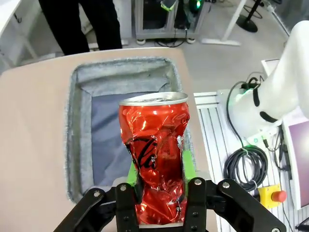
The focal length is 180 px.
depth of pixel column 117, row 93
Around 15.7 inches.
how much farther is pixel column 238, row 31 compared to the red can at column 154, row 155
Around 75.7 inches.
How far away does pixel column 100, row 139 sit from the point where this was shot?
Around 14.1 inches.
